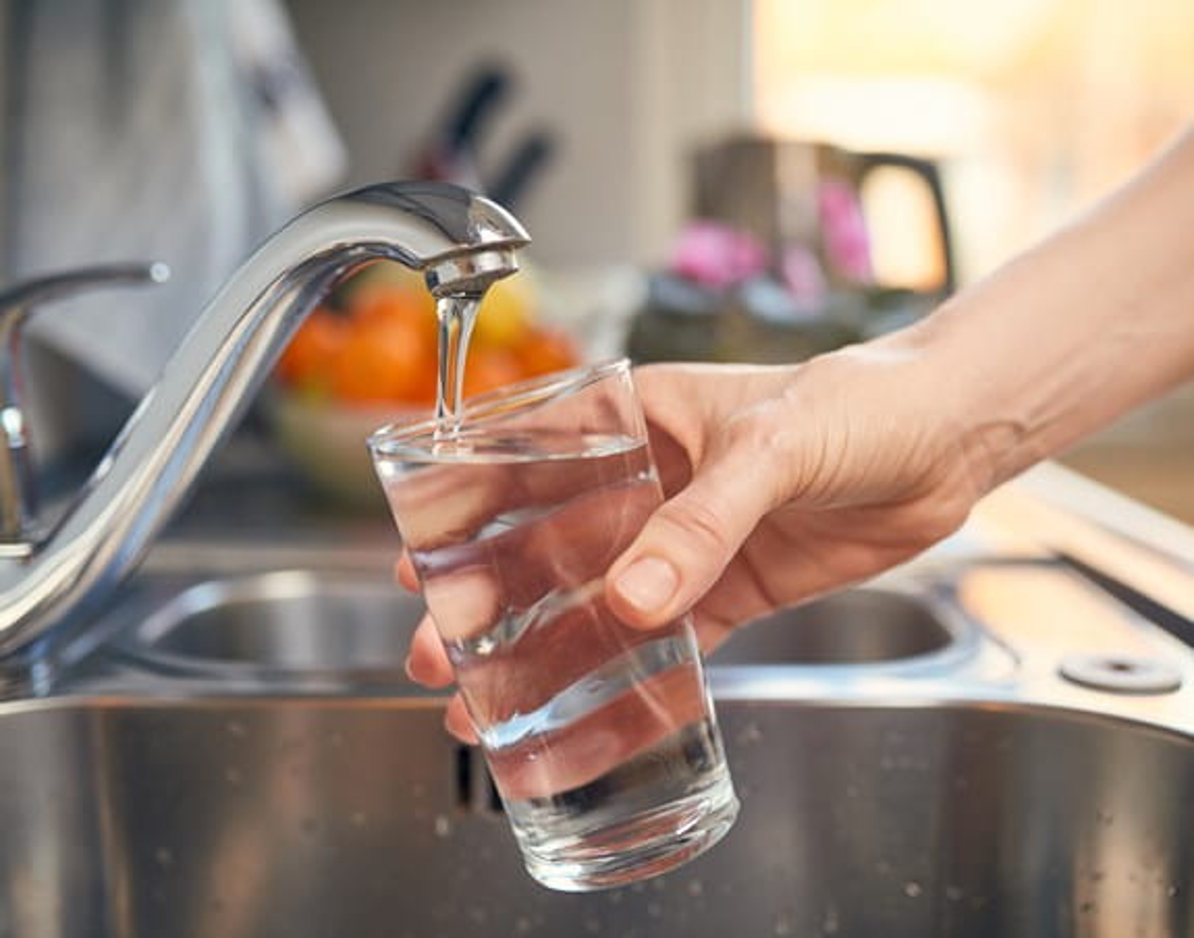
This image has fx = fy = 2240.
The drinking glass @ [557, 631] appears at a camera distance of 59.4 cm.
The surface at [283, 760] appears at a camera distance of 71.7 cm.
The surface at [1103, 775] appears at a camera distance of 68.9 cm.
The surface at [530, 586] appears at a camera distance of 59.0 cm.
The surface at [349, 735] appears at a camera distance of 71.6 cm.
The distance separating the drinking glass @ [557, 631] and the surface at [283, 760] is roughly 16.0 cm.
